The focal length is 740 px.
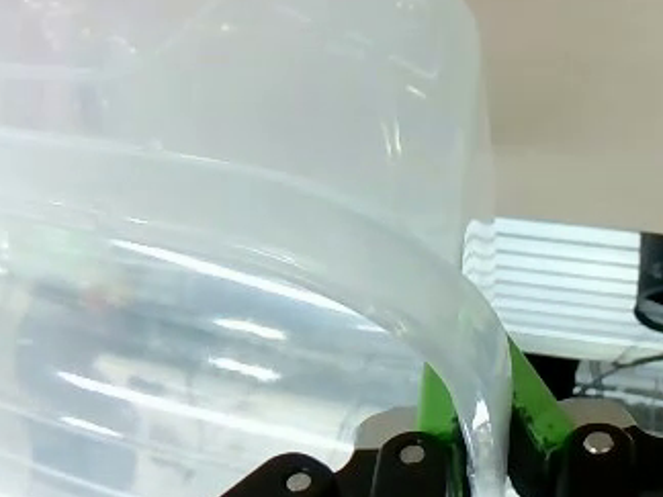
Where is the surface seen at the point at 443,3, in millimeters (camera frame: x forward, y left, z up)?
(306, -47, 106)

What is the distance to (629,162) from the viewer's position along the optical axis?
0.363 m

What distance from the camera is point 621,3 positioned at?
11.12 inches

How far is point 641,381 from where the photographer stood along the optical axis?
0.861 m

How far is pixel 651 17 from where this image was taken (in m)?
0.283

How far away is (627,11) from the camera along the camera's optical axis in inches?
11.22

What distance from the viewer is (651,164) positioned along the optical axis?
0.359m

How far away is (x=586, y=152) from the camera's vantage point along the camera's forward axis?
367 mm

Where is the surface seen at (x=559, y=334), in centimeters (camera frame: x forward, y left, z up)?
(82.0, -26.0, -10.2)

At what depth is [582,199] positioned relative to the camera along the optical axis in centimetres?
40.0

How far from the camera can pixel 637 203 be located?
1.269ft
